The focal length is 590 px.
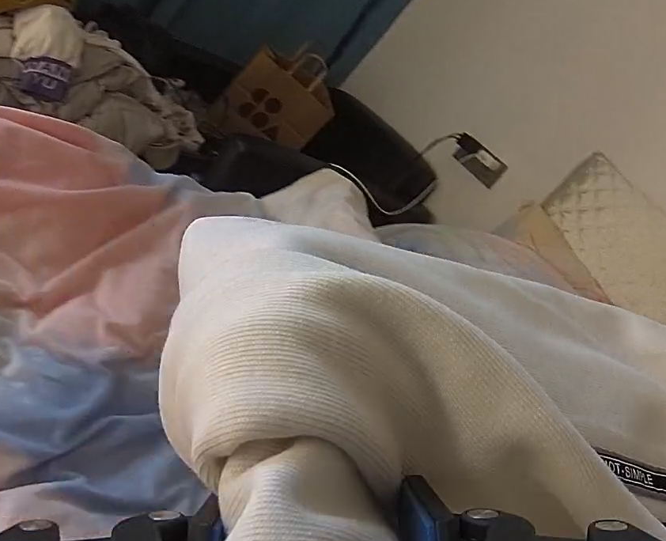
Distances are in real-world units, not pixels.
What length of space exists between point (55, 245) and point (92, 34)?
32.23 inches

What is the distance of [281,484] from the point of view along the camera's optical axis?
0.351 ft

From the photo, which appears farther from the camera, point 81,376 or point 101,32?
point 101,32

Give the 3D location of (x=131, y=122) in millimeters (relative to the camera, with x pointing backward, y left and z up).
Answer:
(-1215, 436, 334)

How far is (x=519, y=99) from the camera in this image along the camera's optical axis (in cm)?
164.8

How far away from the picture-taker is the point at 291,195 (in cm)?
95.5

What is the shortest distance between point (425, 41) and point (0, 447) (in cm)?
189.1

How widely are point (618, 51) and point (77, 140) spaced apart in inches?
57.22

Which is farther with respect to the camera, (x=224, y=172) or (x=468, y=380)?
(x=224, y=172)

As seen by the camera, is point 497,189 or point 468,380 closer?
point 468,380

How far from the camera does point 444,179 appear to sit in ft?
5.860

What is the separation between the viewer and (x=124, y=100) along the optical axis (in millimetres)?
1194

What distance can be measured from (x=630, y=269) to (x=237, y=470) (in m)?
1.337

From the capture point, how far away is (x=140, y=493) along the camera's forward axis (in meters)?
0.407

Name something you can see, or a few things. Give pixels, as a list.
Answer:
- folded cream hoodie (399,350)

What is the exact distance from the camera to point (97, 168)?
64.2cm

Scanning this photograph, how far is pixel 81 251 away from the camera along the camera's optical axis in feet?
1.871

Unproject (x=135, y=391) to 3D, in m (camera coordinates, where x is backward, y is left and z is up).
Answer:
(-0.487, 0.172, -0.103)
